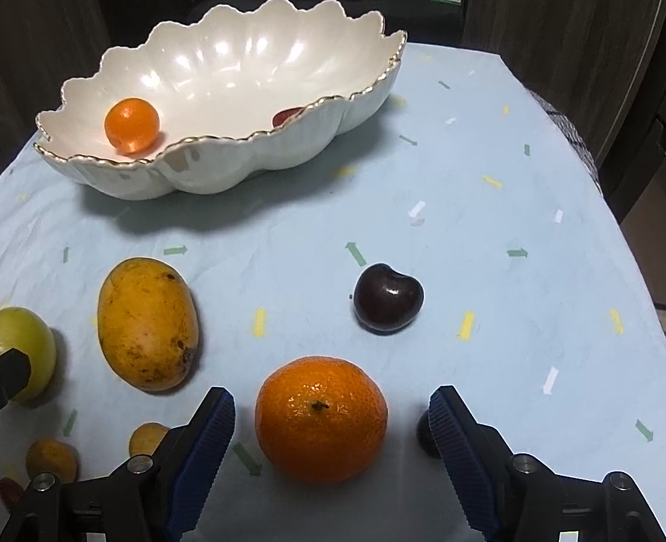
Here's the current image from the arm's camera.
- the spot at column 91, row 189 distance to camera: 23.0 centimetres
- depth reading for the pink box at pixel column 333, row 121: No pink box in view
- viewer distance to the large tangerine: 10.5 centimetres
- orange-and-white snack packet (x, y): Not in frame
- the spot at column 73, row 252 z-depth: 19.5 centimetres
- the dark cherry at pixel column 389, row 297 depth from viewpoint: 14.7 centimetres
